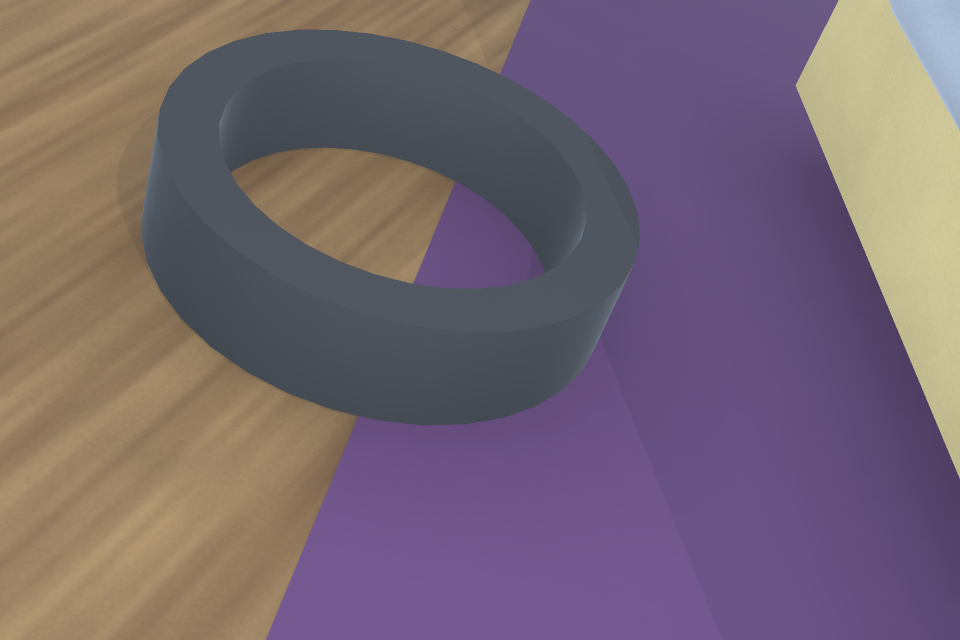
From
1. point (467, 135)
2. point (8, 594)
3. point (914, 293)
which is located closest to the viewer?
point (8, 594)

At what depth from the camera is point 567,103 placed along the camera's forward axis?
1.190ft

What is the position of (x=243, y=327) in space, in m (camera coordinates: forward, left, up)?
(0.248, 0.043, -0.001)

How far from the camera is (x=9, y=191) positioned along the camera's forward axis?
272 mm

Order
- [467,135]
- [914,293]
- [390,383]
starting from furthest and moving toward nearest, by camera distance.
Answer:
1. [467,135]
2. [914,293]
3. [390,383]

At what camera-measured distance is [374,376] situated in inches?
9.69

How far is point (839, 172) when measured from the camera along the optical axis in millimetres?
336

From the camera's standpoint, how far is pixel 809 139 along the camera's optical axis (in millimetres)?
388

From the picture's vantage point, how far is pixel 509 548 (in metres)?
0.24

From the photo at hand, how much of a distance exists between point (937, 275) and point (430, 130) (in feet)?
0.38

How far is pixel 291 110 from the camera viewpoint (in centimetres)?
30.1

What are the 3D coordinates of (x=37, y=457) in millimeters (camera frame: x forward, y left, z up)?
(225, 73, -23)

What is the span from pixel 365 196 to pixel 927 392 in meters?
0.13

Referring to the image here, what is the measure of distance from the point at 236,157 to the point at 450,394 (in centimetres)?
8.1

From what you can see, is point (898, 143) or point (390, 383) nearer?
point (390, 383)

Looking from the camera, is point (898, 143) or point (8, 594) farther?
point (898, 143)

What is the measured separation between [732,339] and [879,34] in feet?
0.29

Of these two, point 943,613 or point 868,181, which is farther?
point 868,181

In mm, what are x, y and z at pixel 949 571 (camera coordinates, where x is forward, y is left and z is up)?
(268, -92, -49)

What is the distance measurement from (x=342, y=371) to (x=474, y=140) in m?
0.09

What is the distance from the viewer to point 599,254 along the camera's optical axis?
27.1 centimetres

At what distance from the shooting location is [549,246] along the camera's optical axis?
0.989 ft

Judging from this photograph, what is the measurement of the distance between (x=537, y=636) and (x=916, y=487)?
0.10 m
